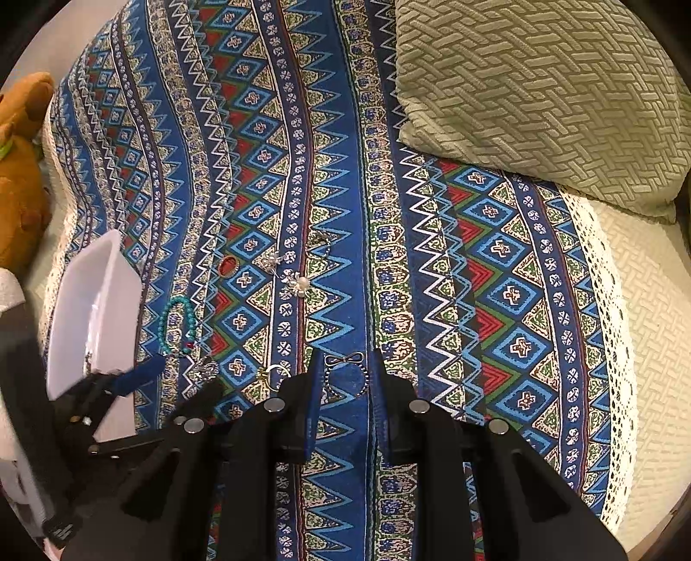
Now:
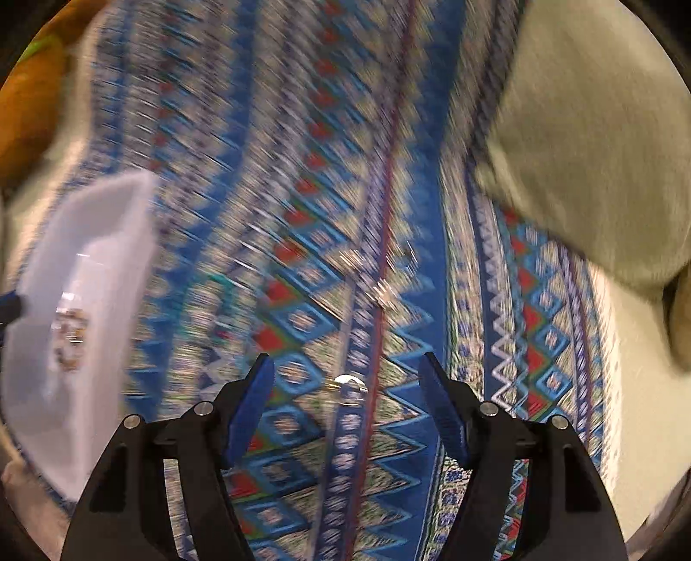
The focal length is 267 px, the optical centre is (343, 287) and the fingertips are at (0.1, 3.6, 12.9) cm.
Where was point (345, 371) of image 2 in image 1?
[274, 361]
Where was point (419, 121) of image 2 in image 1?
[326, 102]
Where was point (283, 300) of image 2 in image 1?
[226, 308]
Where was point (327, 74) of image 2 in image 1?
[230, 95]
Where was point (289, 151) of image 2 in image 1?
[225, 173]
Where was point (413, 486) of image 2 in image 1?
[347, 470]
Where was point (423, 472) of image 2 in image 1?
[355, 456]
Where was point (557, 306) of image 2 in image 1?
[519, 253]
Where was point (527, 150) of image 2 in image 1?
[438, 87]
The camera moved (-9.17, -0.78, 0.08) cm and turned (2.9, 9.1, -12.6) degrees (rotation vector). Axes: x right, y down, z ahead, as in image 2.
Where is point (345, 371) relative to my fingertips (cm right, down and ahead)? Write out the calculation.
In image 1: (274, 361)
Lens distortion: small
With the camera's turn undone = (274, 361) rotated by (-2.9, -9.1, 12.6) degrees = (208, 358)
Disparity in x = 208 − 345 = -137 px
Pixels from centre = 208 − 343 = -135 px
Depth = (focal length × move right − pixels from centre × move ahead) / disparity = (267 × (-9.17) − (-135) × 0.08) / (-137) = (-2448.39 − (-10.8)) / (-137) = -2437.59 / (-137) = 17.8 cm
Right of the camera ≈ 0.1 cm
Down from the camera ≈ 5.8 cm
From the fingertips = (right, down, depth) − fingertips = (0.1, 5.8, 17.8) − (0.1, 3.6, 12.9) = (0.0, 2.2, 4.9) cm
If I closed now, would that point be between the fingertips? no
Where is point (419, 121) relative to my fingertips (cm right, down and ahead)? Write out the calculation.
In image 1: (326, 102)
Lens distortion: too large to triangulate
Depth ≈ 23.6 cm
Right of the camera ≈ 8.0 cm
Down from the camera ≈ -17.6 cm
From the fingertips = (right, down, depth) − fingertips = (8.0, -17.6, 23.6) − (0.1, 3.6, 12.9) = (7.9, -21.2, 10.7) cm
If I closed now, would that point be between the fingertips? no
